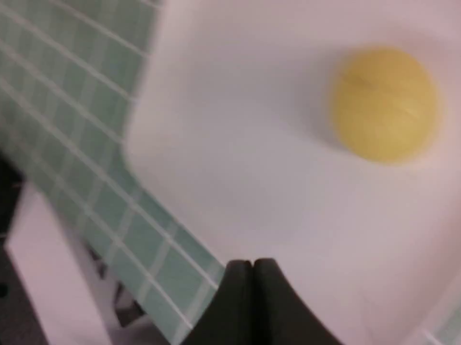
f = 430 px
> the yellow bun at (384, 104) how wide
Maybe 0.058 meters.
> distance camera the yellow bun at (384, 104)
I'd estimate 0.223 meters.
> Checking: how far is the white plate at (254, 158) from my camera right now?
It's 0.317 meters away.
